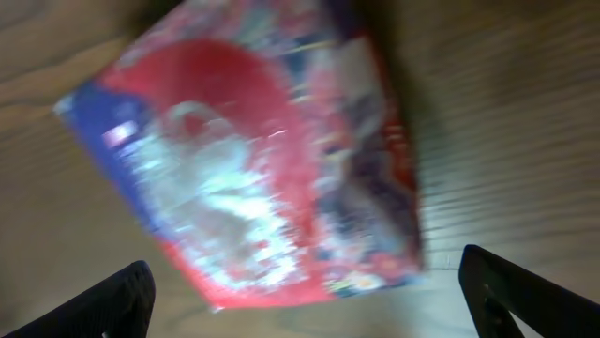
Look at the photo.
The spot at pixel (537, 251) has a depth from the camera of 15.2 cm.
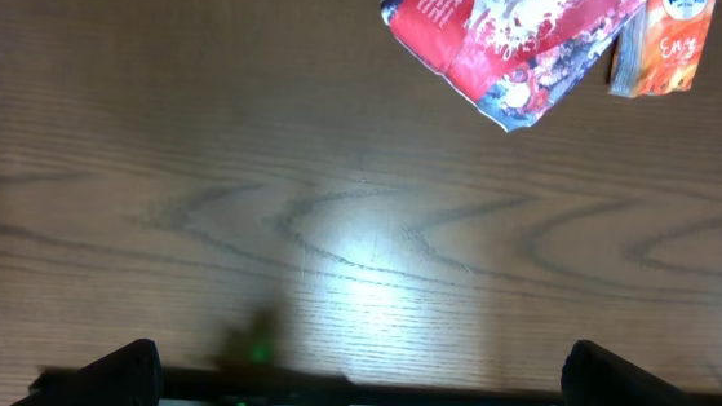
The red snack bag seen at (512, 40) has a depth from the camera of 25.3 cm.
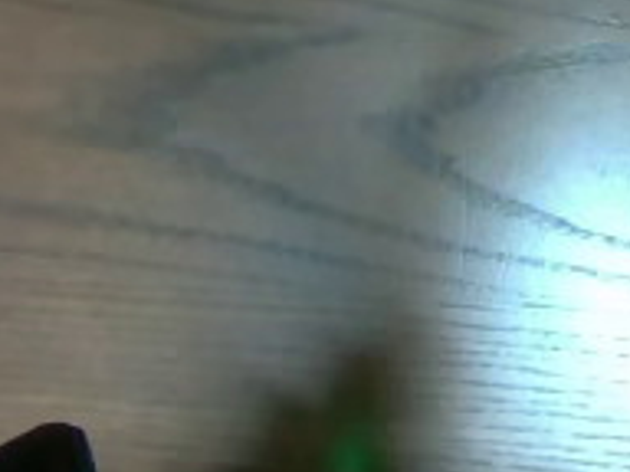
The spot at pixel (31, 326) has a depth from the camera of 42.1 cm.
